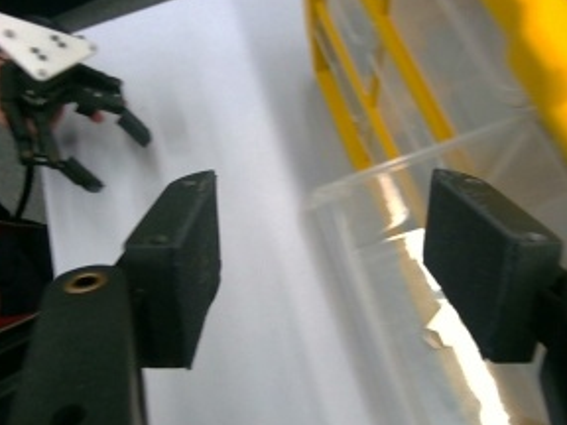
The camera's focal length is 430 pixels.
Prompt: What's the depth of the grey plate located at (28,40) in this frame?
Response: 356 mm

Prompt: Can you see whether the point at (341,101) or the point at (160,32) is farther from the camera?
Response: The point at (160,32)

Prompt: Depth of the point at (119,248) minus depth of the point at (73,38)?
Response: 77 mm

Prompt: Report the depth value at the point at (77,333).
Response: 62 mm

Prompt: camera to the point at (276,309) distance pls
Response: 414 mm

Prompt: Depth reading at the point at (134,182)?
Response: 484 mm

